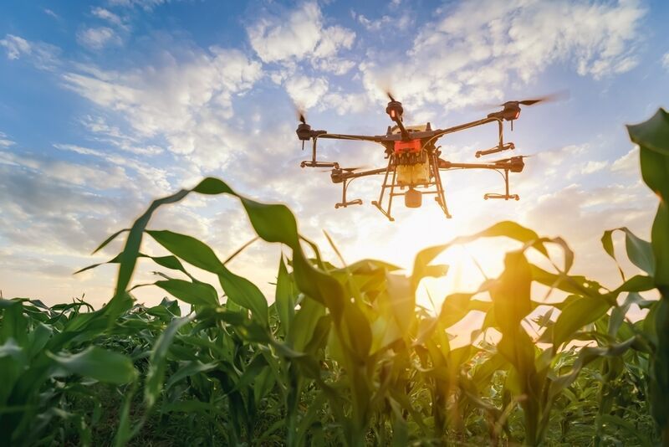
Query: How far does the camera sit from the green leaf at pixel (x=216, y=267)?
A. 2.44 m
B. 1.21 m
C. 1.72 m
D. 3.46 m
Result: B.
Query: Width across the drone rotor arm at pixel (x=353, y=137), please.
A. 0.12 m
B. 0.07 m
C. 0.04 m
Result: C.
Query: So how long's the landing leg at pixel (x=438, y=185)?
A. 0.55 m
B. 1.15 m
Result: A.
